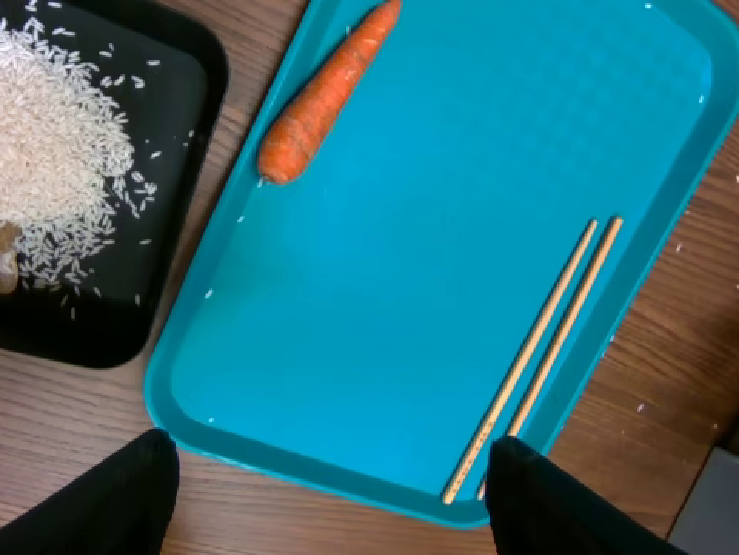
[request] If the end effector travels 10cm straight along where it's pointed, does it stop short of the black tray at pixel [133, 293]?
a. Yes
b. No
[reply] a
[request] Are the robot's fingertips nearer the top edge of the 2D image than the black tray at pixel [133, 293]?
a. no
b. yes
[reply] a
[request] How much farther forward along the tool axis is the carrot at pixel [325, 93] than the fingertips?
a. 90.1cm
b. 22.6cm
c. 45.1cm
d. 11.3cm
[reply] b
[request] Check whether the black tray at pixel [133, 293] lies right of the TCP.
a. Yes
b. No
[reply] b
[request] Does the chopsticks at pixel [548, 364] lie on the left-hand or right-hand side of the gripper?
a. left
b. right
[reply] b
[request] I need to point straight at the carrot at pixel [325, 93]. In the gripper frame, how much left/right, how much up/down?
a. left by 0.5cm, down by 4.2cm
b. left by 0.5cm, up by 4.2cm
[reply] b
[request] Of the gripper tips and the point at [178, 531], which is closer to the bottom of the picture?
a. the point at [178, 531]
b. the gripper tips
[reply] a
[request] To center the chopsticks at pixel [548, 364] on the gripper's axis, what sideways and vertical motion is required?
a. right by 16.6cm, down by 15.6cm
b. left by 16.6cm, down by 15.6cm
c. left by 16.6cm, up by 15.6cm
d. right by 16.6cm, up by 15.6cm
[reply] a
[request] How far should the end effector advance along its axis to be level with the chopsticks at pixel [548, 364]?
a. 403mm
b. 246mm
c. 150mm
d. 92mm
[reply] b
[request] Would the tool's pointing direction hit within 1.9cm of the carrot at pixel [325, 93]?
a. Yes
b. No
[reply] b
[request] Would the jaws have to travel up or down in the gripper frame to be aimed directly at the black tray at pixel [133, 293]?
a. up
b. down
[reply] b
